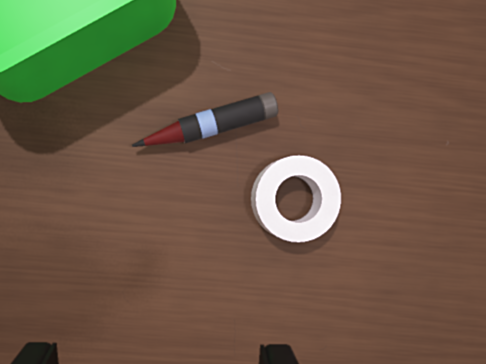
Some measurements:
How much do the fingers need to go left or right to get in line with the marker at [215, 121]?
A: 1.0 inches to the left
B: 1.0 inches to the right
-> B
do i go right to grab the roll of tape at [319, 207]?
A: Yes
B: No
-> A
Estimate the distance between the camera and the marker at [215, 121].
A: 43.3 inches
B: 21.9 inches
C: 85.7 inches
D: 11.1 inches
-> D
